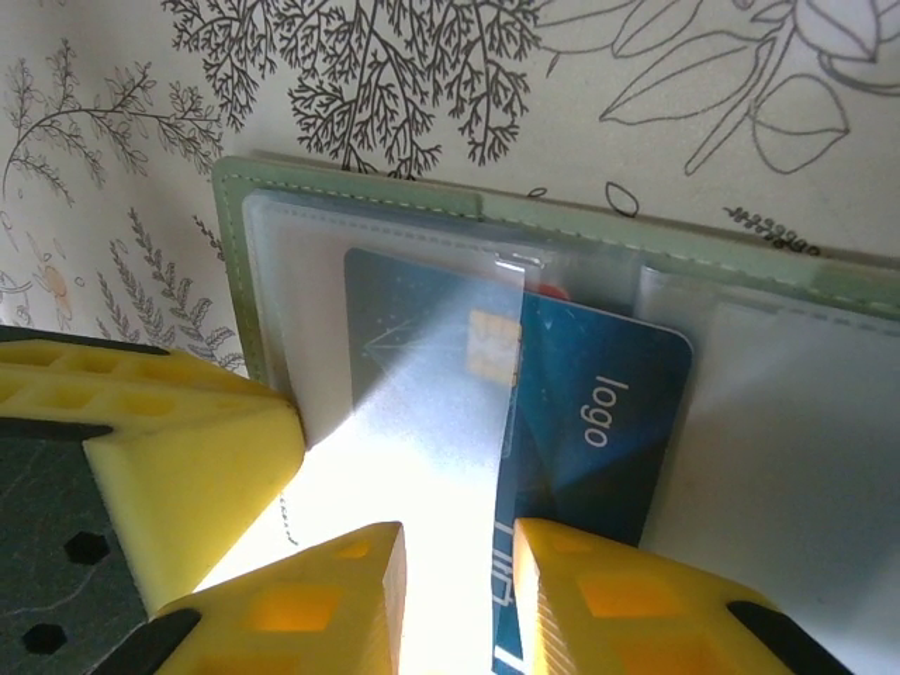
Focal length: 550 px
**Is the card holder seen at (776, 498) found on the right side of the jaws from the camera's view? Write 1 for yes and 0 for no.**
1

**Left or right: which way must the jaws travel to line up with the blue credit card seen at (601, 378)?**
Right.

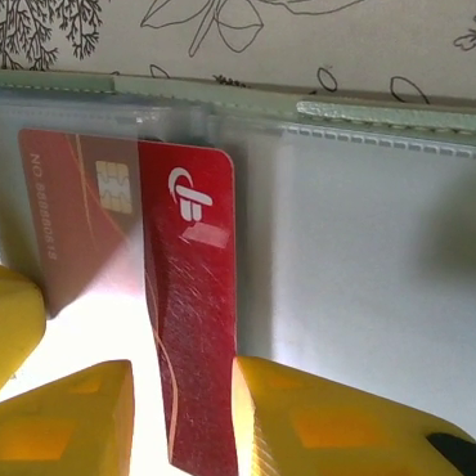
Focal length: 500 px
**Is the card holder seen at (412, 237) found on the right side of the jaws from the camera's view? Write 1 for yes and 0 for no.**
1

